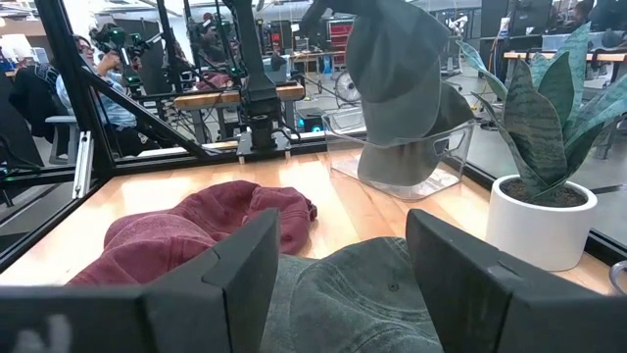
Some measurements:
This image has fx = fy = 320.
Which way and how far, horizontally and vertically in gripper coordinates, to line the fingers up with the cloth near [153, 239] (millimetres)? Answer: 159 millimetres left, 102 millimetres down.
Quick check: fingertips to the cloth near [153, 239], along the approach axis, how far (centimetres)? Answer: Approx. 16.0 centimetres.
